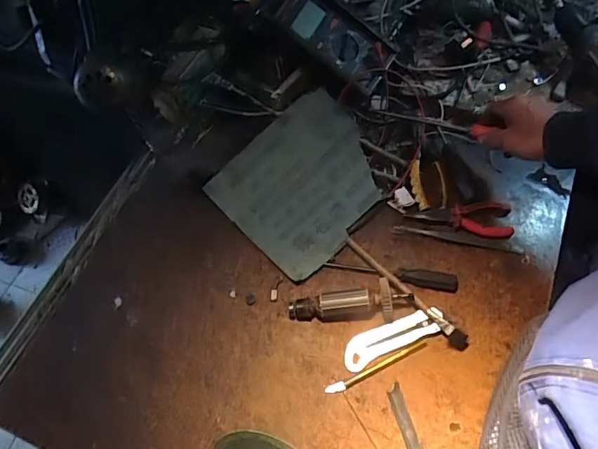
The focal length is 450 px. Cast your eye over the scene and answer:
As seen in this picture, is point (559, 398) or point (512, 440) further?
point (512, 440)

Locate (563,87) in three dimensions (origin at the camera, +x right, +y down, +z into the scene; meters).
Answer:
(0.393, -0.203, 0.663)

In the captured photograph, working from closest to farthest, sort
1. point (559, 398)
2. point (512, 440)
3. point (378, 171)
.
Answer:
point (559, 398)
point (512, 440)
point (378, 171)

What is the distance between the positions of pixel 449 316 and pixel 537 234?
0.567 feet

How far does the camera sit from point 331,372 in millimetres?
531

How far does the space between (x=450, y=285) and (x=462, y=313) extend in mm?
37

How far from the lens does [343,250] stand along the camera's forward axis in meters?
0.598

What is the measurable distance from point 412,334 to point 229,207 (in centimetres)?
29.7

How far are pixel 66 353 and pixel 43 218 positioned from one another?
115.5 cm

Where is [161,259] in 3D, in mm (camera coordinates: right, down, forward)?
(-192, 48, 623)

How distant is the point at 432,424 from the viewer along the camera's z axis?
1.651 ft

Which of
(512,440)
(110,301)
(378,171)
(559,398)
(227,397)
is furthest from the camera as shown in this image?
(378,171)

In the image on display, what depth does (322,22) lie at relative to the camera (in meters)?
0.661

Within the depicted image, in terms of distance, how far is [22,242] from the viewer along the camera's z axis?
1.517 metres

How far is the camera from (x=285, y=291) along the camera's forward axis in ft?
1.905

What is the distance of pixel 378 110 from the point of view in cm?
68.8

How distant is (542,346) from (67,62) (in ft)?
2.735

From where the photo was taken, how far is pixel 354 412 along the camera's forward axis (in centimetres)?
51.2

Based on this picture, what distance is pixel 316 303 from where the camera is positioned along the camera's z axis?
0.551 m

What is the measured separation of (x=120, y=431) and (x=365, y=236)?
1.249 feet

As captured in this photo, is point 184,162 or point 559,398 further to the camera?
point 184,162

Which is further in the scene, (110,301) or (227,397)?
(110,301)

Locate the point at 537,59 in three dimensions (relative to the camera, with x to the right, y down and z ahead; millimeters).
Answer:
(375, -260, 704)
